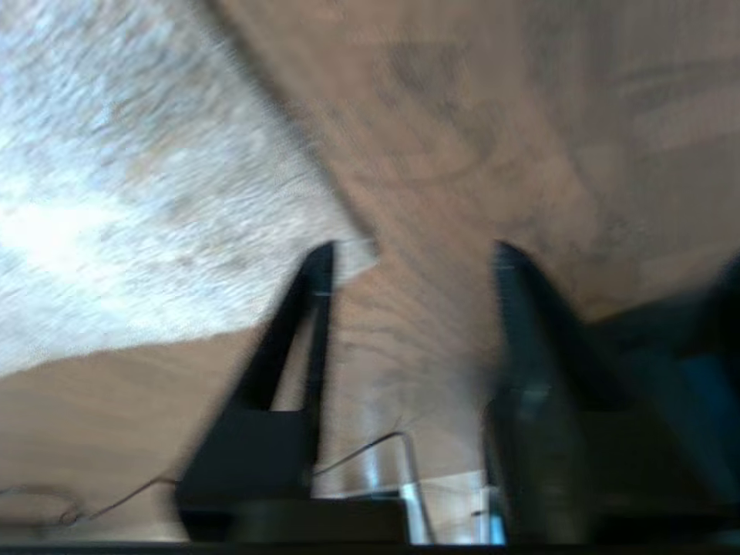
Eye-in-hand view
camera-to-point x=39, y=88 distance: 6.8 inches
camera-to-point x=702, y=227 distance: 13.7 inches
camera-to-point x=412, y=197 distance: 10.9 inches
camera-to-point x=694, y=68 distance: 8.6 inches
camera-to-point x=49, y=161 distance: 7.9 inches
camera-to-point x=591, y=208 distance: 12.2 inches
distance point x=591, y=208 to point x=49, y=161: 11.4 inches
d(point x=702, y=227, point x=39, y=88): 15.5 inches
